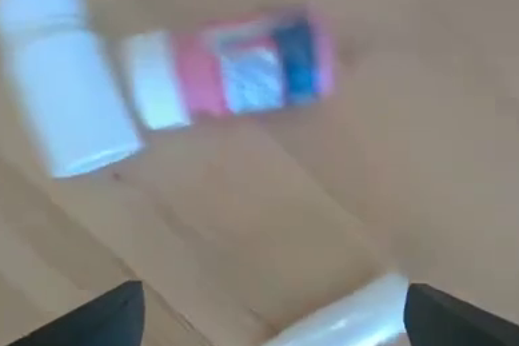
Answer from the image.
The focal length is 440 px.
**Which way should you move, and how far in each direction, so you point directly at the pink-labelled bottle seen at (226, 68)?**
16 millimetres left and 55 millimetres up.

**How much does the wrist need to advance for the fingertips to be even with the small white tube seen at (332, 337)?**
75 millimetres.

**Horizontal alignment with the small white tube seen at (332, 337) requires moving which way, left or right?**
Right.

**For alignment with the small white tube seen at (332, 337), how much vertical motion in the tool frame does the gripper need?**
61 millimetres down.

